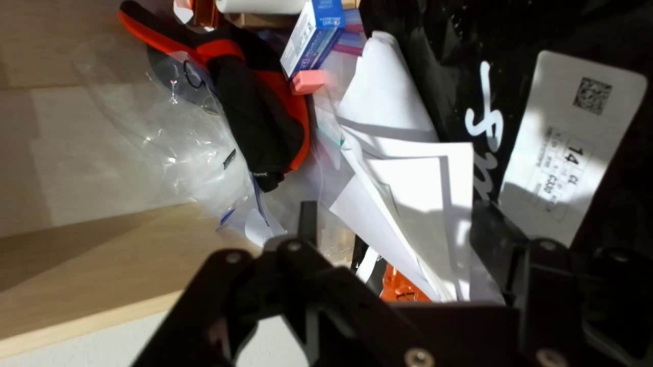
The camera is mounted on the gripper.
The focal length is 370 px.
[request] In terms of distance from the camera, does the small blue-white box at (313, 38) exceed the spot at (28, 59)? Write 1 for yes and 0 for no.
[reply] 0
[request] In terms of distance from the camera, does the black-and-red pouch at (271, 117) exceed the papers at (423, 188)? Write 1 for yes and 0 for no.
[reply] 1
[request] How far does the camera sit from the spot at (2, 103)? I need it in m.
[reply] 0.460 meters or so.
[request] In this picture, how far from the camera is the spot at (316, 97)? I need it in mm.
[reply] It's 435 millimeters away.
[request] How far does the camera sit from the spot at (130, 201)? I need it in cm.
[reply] 55.6 centimeters or so.
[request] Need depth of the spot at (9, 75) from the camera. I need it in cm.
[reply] Depth: 44.7 centimeters.
